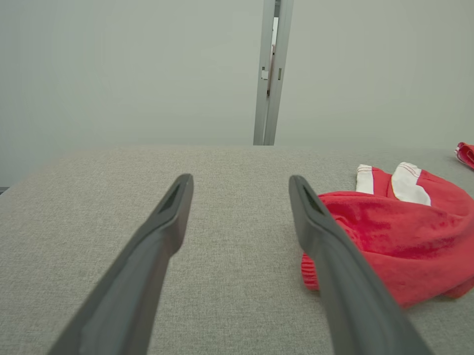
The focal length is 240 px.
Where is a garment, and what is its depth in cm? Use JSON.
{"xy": [411, 242], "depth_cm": 20.9}
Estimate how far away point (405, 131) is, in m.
0.882
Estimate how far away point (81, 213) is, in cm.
31.3
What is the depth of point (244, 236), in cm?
28.3
